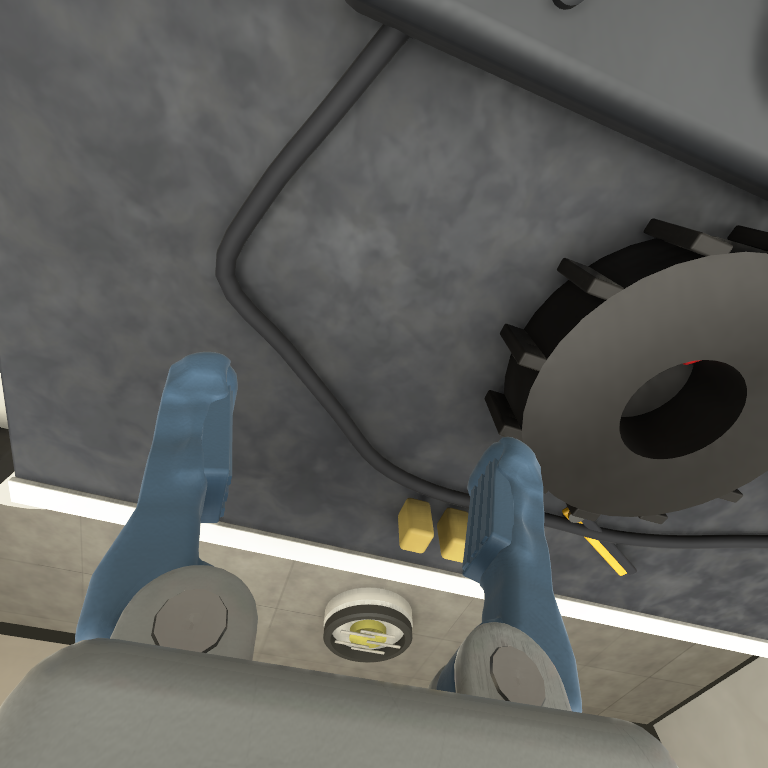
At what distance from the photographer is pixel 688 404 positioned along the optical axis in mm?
393

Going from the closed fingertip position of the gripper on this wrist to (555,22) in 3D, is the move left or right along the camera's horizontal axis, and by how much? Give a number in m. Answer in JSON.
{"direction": "right", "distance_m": 0.098}

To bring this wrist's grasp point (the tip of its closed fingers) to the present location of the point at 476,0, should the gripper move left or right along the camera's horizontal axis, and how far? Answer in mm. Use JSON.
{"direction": "right", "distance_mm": 55}

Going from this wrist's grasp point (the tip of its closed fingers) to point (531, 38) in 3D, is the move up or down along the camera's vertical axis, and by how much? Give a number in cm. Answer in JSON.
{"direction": "up", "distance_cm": 20.1}

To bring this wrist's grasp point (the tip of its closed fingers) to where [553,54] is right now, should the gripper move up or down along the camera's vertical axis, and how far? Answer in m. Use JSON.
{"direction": "up", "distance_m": 0.196}

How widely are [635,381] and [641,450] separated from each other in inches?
3.45

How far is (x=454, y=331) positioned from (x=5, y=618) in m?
2.88

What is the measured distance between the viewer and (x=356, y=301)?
35.7 centimetres

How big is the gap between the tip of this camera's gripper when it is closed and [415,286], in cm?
25.0

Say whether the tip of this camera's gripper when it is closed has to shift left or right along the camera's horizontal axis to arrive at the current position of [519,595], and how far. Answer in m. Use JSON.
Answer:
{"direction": "right", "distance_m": 0.033}

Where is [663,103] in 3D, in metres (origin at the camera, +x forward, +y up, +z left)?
(0.240, 0.164, -0.163)

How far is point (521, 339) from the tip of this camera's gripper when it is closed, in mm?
255

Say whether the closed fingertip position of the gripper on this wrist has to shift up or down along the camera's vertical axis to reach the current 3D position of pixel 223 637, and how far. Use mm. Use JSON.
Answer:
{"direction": "down", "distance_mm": 22}

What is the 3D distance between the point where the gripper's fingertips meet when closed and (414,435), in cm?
31.5

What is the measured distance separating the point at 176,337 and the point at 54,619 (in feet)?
8.44

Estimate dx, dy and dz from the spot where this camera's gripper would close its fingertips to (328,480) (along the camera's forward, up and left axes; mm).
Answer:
(342, -97, 56)

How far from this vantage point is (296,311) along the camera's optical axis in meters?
0.36

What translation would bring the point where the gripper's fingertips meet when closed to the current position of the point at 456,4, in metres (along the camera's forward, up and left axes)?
(0.095, 0.213, -0.045)

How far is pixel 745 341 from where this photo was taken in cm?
30.8

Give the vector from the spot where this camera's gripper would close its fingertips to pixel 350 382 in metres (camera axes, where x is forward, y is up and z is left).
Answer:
(0.276, 0.014, 0.026)
